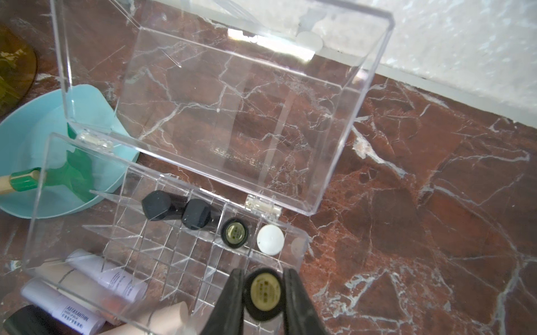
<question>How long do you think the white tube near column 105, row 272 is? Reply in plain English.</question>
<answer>I'd put the white tube near column 105, row 272 at 82mm.</answer>
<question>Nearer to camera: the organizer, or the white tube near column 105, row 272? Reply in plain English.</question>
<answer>I'd say the white tube.</answer>
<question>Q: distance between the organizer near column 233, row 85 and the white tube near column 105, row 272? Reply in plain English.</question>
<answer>~234mm</answer>
